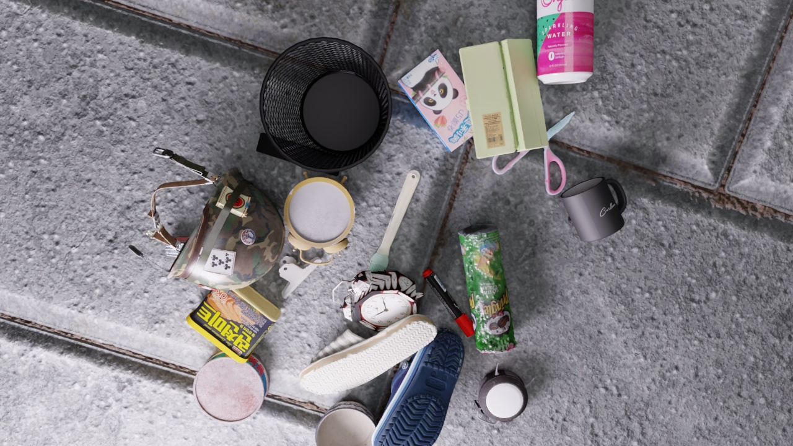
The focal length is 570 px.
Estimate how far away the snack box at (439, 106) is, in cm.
97.4
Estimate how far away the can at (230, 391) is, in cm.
105.5
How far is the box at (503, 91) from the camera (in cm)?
94.6
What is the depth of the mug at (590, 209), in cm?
98.2
